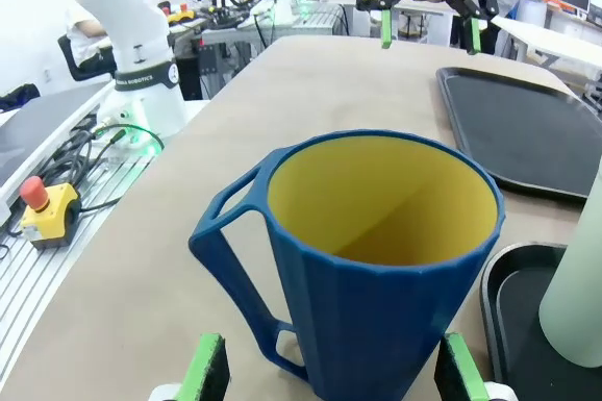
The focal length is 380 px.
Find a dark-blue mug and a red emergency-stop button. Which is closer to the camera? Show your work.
Dark-blue mug: at (365, 297), depth: about 9.9 cm
Red emergency-stop button: at (39, 192), depth: about 40.3 cm
Compare the depths: 9.9 < 40.3
Closer: dark-blue mug
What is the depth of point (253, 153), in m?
0.355
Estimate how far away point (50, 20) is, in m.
1.857
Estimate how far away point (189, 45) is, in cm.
211.4
